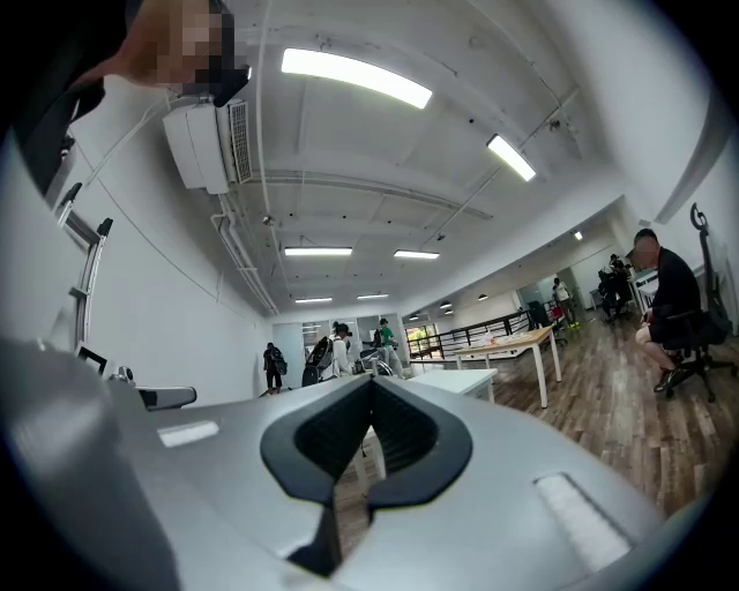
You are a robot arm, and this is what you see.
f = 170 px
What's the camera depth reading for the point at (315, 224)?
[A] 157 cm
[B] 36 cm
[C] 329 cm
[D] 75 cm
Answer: [C]
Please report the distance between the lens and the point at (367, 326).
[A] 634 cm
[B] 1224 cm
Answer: [A]
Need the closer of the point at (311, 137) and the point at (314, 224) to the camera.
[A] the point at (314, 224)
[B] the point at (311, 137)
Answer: [B]
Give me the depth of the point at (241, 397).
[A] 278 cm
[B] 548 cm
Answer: [A]
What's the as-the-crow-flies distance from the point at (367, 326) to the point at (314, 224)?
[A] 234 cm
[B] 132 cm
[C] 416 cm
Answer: [C]
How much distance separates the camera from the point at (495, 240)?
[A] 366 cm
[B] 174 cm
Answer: [A]
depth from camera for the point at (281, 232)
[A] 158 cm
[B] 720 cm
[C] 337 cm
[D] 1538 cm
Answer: [C]
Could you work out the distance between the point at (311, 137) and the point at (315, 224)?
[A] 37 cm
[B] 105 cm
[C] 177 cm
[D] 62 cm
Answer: [C]
